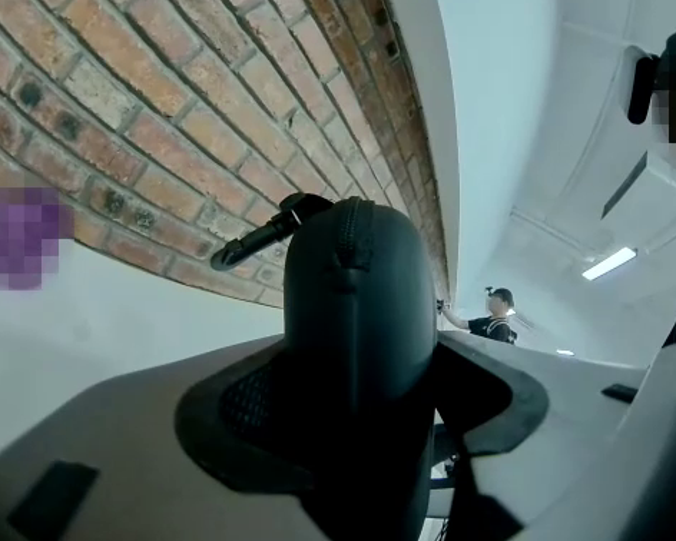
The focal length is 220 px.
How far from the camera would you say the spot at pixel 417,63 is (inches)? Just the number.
12.3

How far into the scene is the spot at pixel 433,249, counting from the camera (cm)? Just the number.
126.5

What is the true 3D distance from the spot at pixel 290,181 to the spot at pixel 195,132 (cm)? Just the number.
19.8

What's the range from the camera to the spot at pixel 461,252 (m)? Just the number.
1.260

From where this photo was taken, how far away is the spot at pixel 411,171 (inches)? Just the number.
25.3

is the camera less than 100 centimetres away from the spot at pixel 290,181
Yep.

